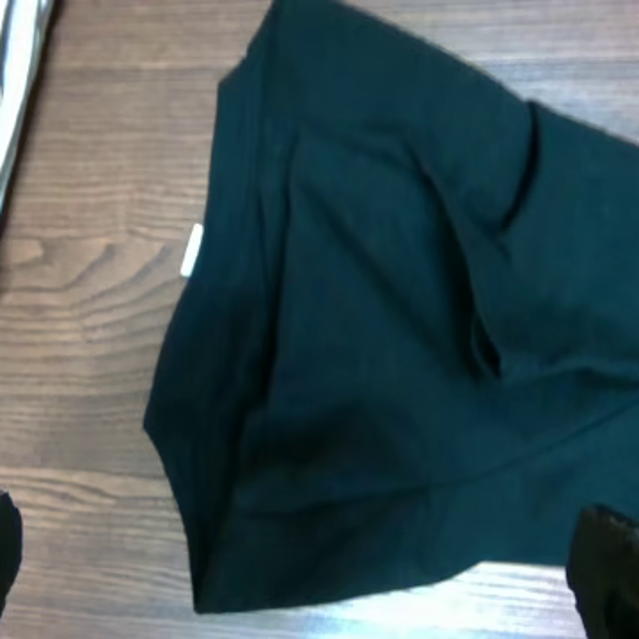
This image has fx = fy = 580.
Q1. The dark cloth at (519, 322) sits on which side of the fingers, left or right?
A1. right

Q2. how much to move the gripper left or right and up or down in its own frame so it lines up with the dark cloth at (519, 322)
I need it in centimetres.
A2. right by 10.5; down by 4.9

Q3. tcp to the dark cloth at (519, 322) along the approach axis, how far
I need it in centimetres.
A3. 17.6

